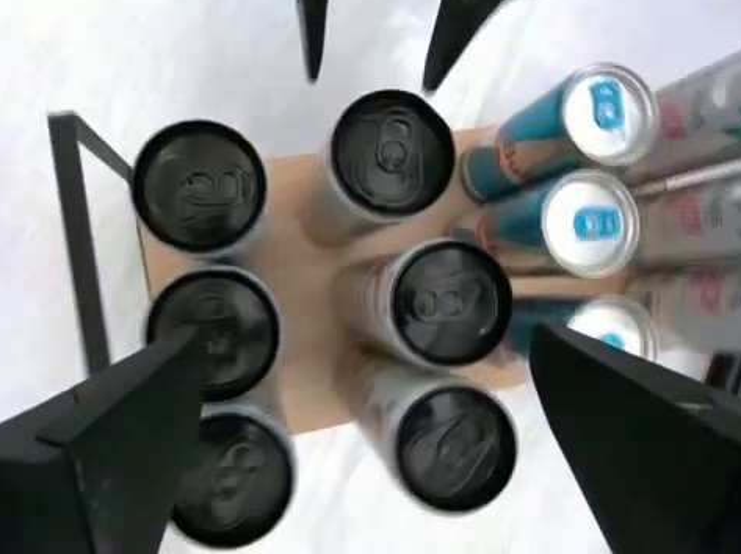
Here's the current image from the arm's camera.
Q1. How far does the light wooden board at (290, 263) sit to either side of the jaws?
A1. Left by 35 mm.

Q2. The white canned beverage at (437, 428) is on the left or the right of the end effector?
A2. Right.

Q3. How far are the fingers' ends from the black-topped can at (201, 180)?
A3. 126 mm.

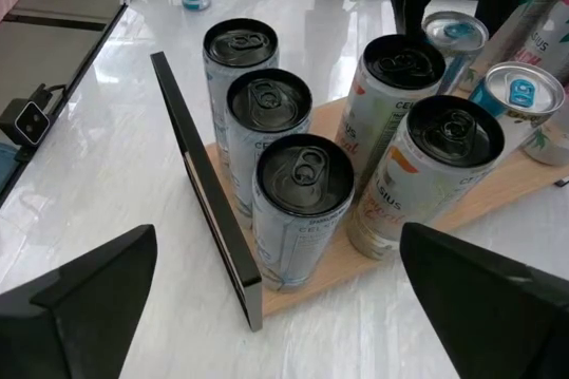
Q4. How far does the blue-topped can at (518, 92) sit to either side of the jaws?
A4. Right by 185 mm.

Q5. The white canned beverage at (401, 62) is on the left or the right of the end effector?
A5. Right.

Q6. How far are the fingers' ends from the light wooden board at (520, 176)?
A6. 379 mm.

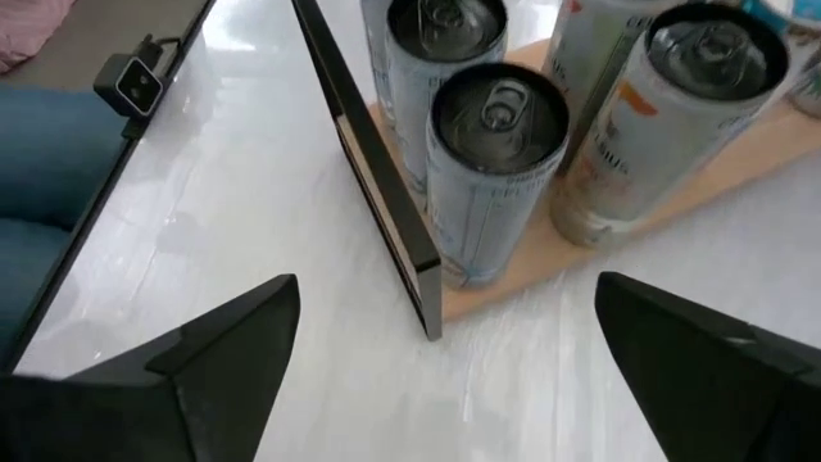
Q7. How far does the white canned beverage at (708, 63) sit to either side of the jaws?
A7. Right by 112 mm.

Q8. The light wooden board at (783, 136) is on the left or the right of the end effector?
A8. Right.

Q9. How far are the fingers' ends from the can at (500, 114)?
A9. 89 mm.

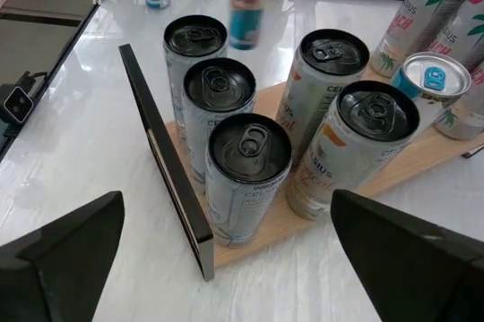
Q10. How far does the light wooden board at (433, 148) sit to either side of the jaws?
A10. Right by 281 mm.

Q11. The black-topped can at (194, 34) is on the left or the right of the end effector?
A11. Left.

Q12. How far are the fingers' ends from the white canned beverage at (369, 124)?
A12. 145 mm.

